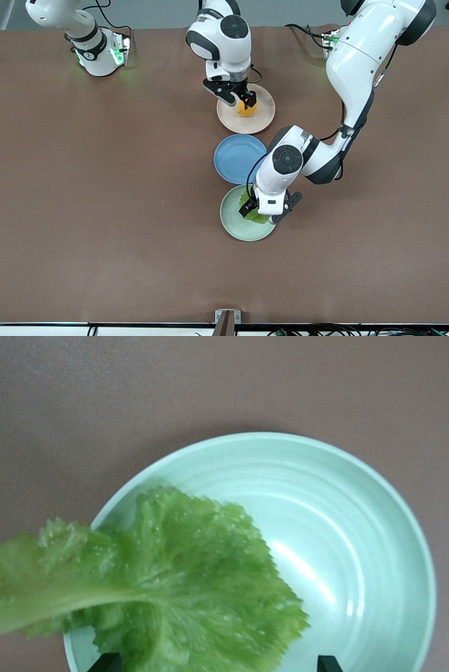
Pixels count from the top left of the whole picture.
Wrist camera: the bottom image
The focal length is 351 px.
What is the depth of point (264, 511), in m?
0.195
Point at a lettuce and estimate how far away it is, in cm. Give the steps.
Position in the image: (188, 603)
Edge pixels: (7, 540), (283, 655)
Size in the image = sqrt((283 - 7)^2 + (655 - 540)^2) = 299 px
Physical size: about 15.1 cm
Depth = focal length * physical size / size in the image = 351 * 15.1 / 299 = 17.7 cm
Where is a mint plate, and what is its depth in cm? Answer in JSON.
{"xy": [364, 550], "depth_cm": 20.4}
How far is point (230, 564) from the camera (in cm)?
19.0
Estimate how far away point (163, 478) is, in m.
0.169
